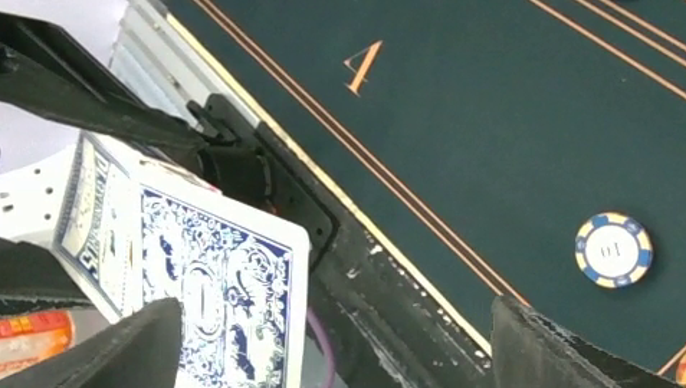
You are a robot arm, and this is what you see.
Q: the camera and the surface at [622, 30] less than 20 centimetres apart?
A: no
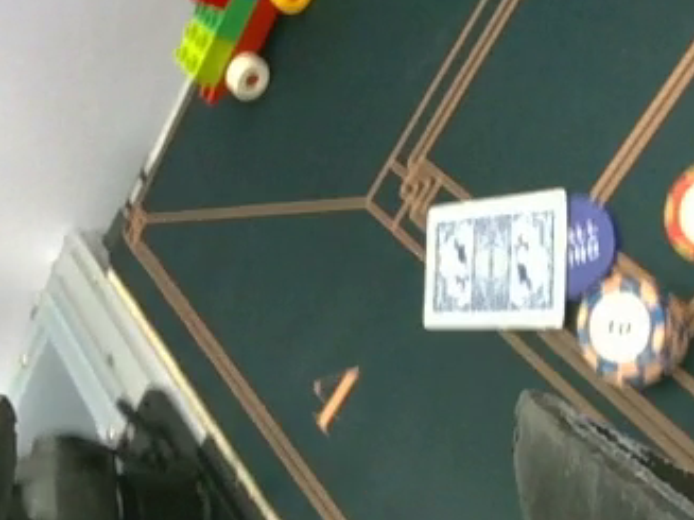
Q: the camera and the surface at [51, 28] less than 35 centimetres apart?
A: no
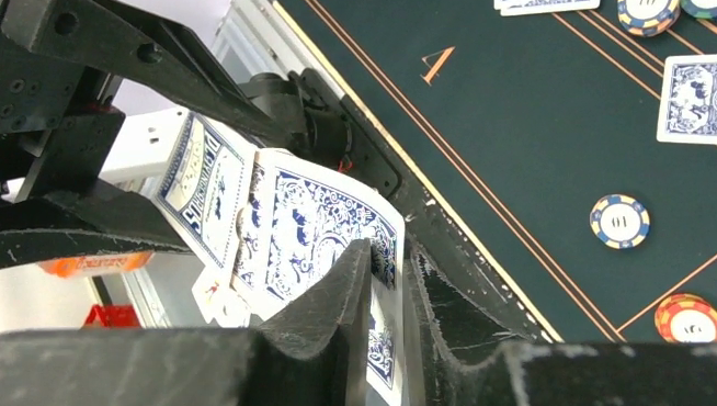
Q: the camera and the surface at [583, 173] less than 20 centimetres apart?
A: no
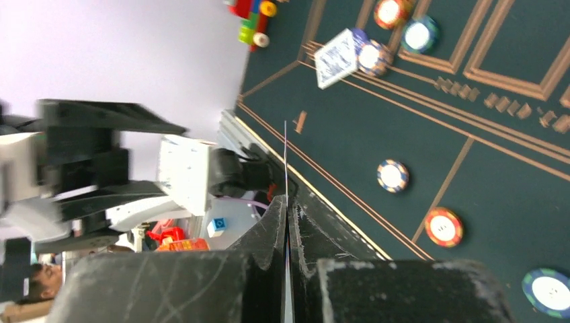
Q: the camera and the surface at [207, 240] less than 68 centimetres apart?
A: no
